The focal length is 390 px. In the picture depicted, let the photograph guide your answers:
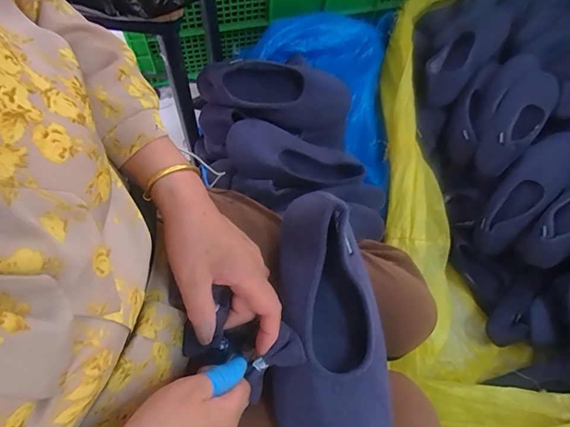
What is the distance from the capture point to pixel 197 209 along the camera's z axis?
12.52 inches

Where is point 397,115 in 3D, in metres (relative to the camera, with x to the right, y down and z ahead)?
(0.228, -0.200, 0.816)

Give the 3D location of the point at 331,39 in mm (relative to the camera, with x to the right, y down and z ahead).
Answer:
(102, -387, 894)

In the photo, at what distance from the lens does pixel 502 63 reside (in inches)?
37.46

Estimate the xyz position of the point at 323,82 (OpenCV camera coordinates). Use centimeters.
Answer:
(6.3, -22.1, 67.5)

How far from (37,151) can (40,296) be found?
75 mm

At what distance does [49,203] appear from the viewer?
19.4 cm

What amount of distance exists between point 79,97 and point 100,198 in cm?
6.0

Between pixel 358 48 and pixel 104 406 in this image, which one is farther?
pixel 358 48

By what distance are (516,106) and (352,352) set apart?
0.727 metres

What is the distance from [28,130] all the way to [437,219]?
82.8cm

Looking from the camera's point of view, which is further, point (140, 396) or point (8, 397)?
point (140, 396)

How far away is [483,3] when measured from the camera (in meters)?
1.064

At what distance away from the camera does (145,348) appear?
0.298 m

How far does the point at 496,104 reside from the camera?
87.3cm

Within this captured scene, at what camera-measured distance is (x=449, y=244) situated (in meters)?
0.874

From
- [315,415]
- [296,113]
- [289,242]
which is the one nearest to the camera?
[315,415]

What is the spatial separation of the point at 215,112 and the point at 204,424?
19.60 inches

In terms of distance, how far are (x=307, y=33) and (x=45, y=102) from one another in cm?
74.5

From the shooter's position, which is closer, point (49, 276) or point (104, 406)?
point (49, 276)

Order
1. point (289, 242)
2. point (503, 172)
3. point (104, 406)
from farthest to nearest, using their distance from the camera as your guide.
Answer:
point (503, 172)
point (289, 242)
point (104, 406)

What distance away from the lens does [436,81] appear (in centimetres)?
93.5

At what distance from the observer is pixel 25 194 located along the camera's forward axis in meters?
0.186
